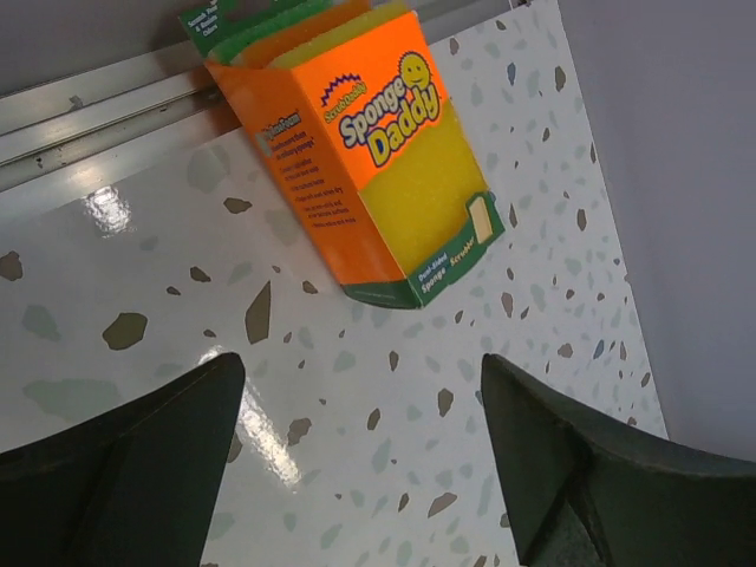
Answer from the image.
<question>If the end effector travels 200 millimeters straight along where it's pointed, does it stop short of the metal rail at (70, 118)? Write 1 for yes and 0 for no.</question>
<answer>0</answer>
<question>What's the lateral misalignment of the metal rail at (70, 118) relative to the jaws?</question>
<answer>4.8 inches left</answer>
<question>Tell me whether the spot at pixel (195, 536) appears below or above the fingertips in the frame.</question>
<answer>below</answer>
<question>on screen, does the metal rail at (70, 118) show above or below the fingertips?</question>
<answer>above</answer>
